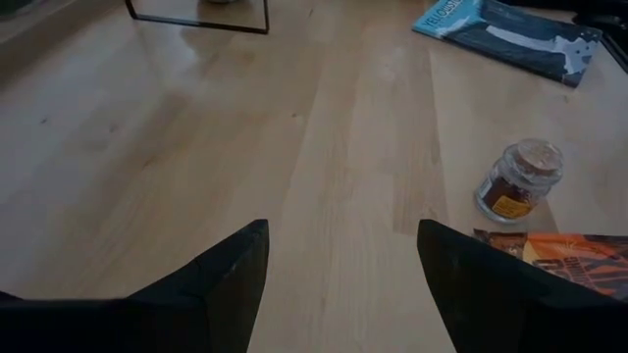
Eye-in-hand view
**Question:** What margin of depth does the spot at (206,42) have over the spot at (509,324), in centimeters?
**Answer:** 34.2 cm.

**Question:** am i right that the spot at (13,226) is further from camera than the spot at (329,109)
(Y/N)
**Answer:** N.

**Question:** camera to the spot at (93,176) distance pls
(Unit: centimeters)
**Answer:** 25.8 cm.

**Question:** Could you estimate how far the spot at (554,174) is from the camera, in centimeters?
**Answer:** 20.7 cm.

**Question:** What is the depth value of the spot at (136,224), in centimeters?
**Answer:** 23.0 cm.

